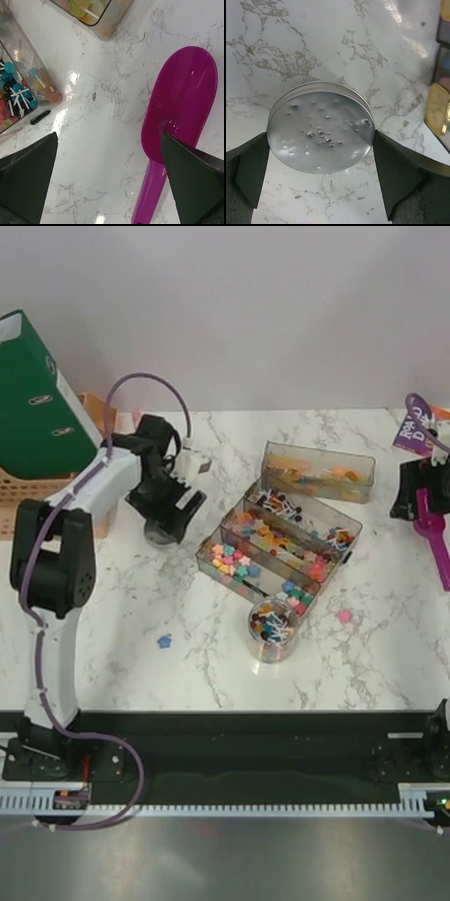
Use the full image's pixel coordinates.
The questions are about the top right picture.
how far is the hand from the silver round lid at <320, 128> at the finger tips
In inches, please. 0.7 inches
